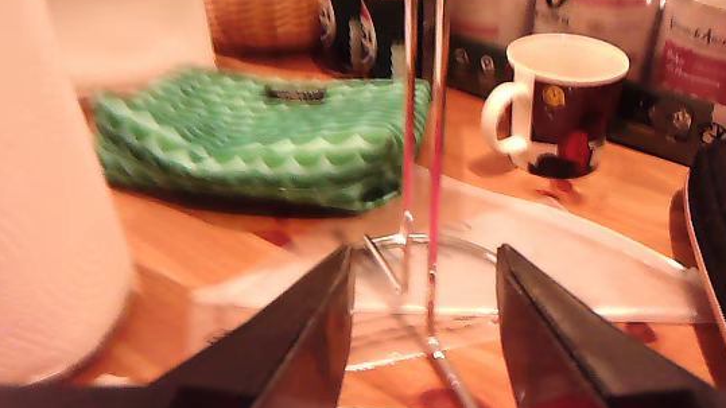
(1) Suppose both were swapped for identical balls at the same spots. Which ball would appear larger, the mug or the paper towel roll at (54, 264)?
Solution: the paper towel roll
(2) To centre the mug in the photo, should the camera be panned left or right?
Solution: right
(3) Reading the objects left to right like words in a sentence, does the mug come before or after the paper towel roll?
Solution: after
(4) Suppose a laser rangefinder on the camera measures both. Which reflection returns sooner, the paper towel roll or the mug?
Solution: the paper towel roll
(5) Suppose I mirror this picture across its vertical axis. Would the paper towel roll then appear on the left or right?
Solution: right
